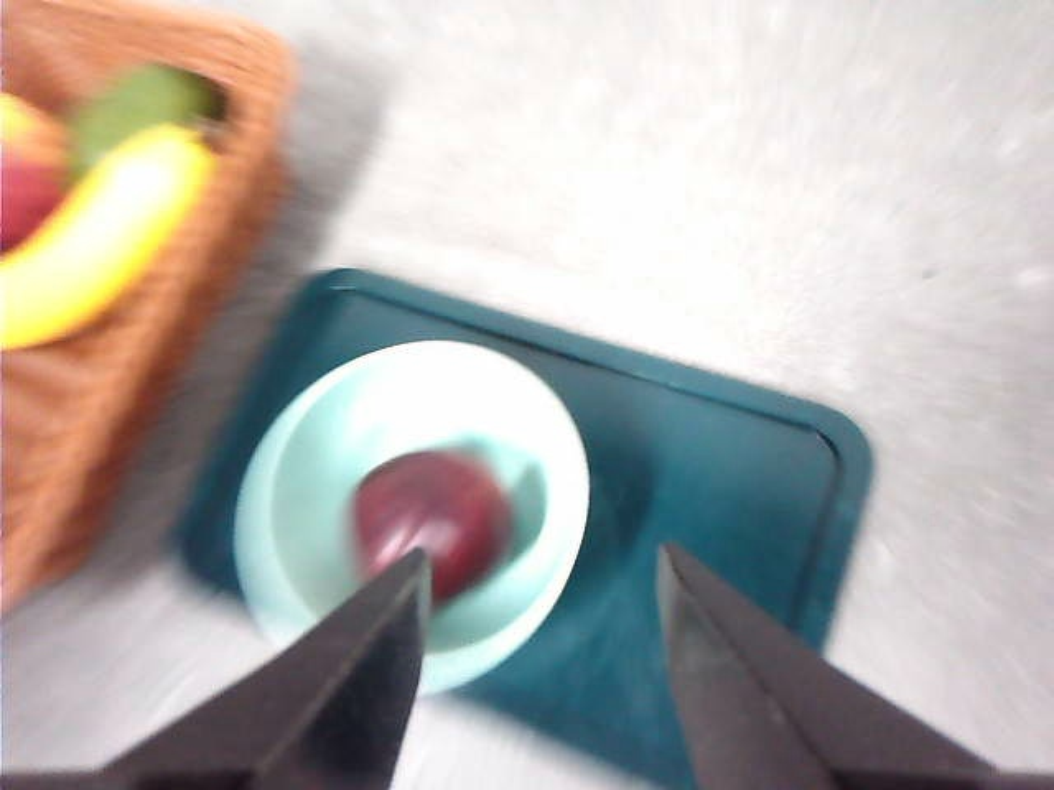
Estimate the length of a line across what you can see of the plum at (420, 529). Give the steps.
True size ≈ 5.6 cm
Edge pixels: (353, 529), (511, 529)
Apparent size = 511 - 353 = 158 px
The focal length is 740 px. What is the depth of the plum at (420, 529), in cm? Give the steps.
Distance from the camera = focal length × true size / apparent size = 740 × 5.6 / 158 = 26.2 cm
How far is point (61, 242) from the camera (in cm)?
31.9
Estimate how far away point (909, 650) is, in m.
0.27
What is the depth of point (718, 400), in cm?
31.1
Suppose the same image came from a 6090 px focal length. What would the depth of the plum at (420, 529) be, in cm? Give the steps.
Distance from the camera = focal length × true size / apparent size = 6090 × 5.6 / 158 = 215.8 cm
